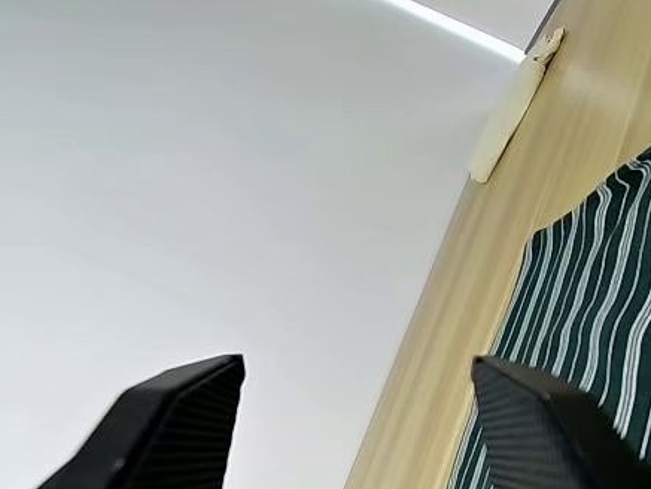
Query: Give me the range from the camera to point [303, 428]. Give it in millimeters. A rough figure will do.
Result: Roughly 665 millimeters
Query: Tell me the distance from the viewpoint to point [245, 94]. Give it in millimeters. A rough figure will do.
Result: Roughly 845 millimeters
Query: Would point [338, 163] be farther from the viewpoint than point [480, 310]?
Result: Yep
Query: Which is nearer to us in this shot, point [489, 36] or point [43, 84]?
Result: Point [43, 84]
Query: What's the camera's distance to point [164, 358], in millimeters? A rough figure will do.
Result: Roughly 678 millimeters
